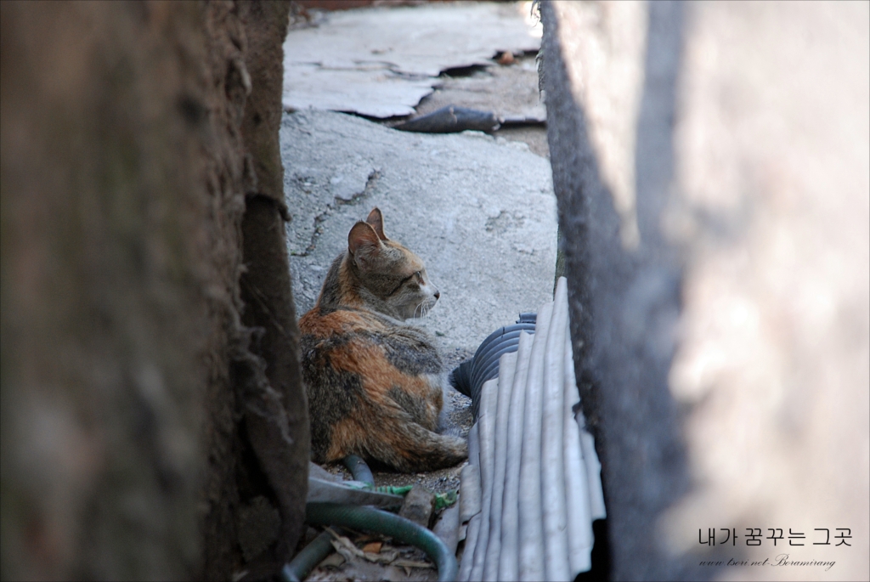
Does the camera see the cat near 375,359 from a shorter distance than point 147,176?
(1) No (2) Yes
(1)
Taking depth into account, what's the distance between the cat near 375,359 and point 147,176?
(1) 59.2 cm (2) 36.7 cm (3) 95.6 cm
(1)
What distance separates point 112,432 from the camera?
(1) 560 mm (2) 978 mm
(1)
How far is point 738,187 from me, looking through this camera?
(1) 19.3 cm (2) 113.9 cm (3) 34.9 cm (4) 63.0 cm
(4)
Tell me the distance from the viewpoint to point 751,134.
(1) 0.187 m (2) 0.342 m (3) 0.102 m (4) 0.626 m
(4)
